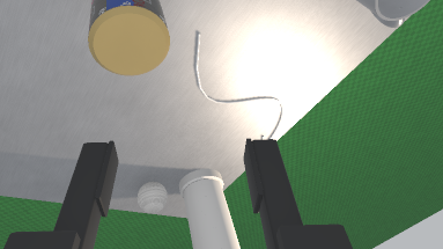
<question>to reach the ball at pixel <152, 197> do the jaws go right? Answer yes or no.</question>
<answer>no</answer>
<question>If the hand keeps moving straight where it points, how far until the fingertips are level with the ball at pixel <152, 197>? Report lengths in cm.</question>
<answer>approximately 21.3 cm</answer>
